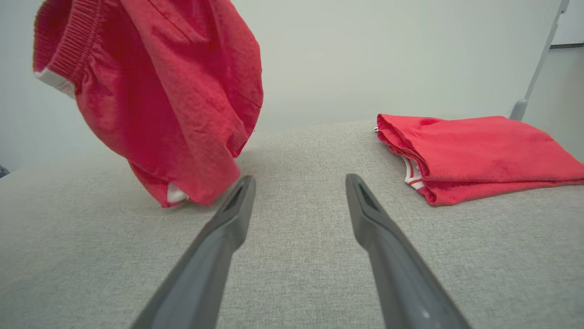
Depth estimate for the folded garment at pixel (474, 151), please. approximately 25.5 cm
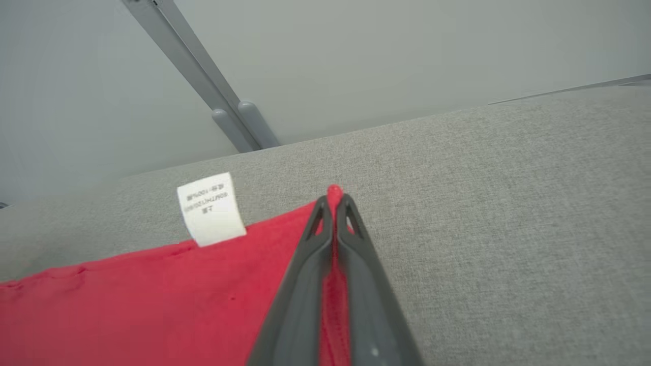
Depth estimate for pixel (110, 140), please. approximately 64.0 cm
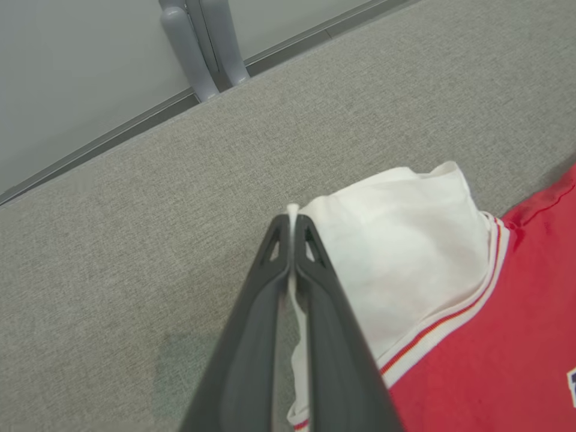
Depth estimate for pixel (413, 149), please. approximately 20.7 cm
